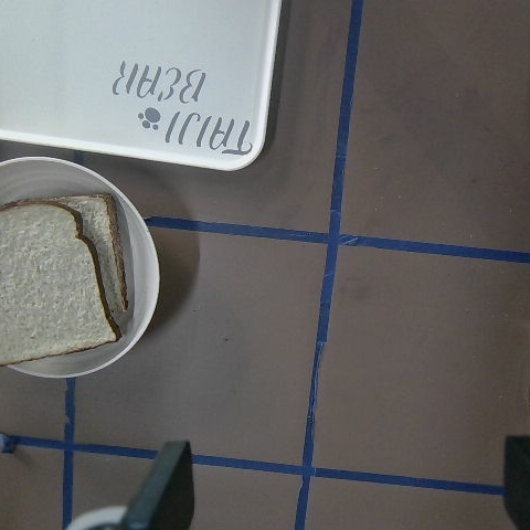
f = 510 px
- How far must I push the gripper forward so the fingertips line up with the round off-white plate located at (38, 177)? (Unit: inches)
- 11.9 in from the fingertips.
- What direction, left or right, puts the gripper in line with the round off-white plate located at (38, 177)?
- For the round off-white plate located at (38, 177), it's left.
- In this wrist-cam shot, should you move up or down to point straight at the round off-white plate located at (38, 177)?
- Up, in the image.
